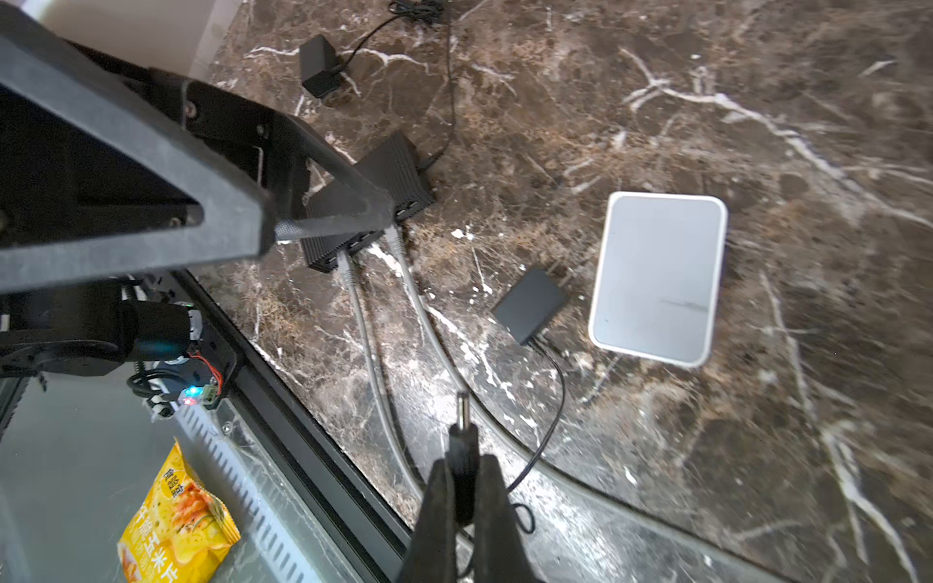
Horizontal move in the image needed to bring the plug to the white switch: right.
The way the plug must go, vertically in the frame, to land at the white switch is up.
the white switch is the destination; in depth from the camera, the plug goes farther
